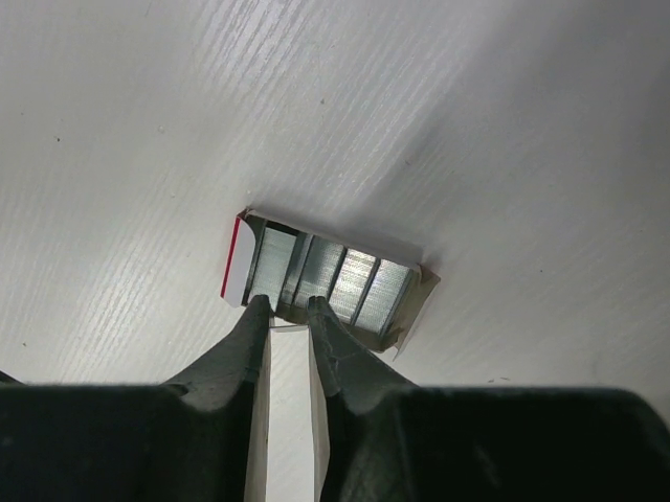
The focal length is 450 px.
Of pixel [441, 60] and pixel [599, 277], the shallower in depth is pixel [441, 60].
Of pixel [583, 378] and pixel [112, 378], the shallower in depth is pixel [583, 378].
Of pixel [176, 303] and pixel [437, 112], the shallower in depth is pixel [437, 112].
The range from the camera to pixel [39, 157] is 17.0 cm.
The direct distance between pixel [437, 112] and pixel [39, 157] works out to 15.2 cm.
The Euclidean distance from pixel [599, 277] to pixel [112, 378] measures 22.5 cm.
